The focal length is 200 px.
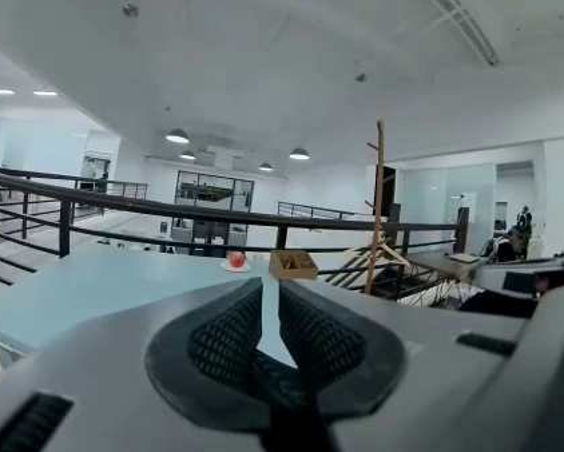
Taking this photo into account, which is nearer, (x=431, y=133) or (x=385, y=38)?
(x=385, y=38)

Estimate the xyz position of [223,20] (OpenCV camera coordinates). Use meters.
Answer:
(-0.850, -3.016, 1.958)

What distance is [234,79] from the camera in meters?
3.53

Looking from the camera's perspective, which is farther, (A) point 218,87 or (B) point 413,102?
(A) point 218,87

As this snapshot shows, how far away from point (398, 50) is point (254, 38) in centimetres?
243.7

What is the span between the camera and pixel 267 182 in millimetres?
8542

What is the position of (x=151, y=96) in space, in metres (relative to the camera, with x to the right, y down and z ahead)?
(-3.492, -3.286, 4.000)

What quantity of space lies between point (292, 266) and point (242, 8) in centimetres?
329.3

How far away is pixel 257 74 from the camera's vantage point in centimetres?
334.7

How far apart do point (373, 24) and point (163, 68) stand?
4.09 m

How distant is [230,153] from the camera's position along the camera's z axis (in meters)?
7.28

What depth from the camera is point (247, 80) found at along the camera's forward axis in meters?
3.57

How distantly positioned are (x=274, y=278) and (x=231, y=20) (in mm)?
3474

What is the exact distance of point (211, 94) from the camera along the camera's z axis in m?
4.08

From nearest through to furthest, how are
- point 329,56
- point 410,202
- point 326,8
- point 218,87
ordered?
point 326,8, point 329,56, point 218,87, point 410,202

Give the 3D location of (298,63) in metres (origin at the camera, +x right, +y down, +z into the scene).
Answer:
(0.362, -2.978, 2.973)

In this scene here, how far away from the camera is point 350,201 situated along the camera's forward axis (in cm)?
607.3

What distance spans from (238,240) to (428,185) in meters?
7.93

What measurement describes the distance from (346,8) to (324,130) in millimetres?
4109

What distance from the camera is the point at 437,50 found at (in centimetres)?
200.6

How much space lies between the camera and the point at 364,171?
5641mm

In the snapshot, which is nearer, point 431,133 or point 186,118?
point 431,133

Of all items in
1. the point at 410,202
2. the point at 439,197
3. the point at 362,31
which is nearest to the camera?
the point at 362,31
